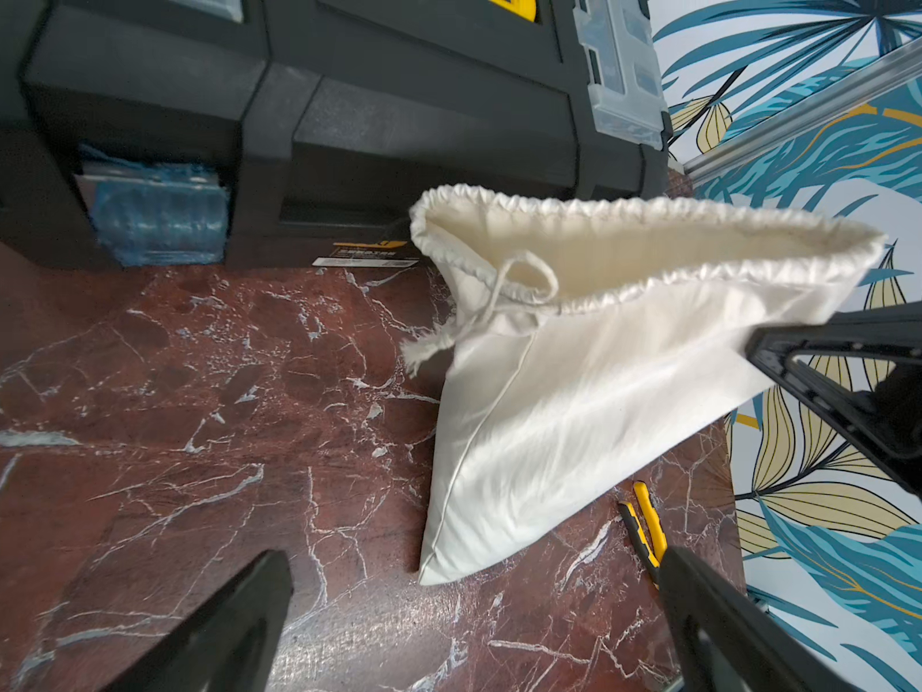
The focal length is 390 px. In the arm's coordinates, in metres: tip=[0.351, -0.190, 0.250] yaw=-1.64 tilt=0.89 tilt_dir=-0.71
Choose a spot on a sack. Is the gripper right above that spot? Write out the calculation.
Sack: pixel (687, 294)
Spot straight below the gripper: (281, 476)
Error right in the picture ≈ 0.104 m
Error up in the picture ≈ 0.083 m
Picture right, in the arm's axes = (cos(yaw), sin(yaw)) = (cos(-1.64), sin(-1.64)) = (-0.069, -0.998)
Picture up, in the arm's axes = (-sin(yaw), cos(yaw)) = (0.998, -0.069)
Move = error right × picture right + error up × picture up = 0.104 × (-0.069, -0.998) + 0.083 × (0.998, -0.069) = (0.076, -0.110) m
New position = tip + move = (0.351, -0.190) + (0.076, -0.110) = (0.427, -0.300) m
Distance to move = √(0.076² + (-0.110)²) = 0.134 m
Lined up (within 0.02 m)? 0.134 ≥ 0.02, so no
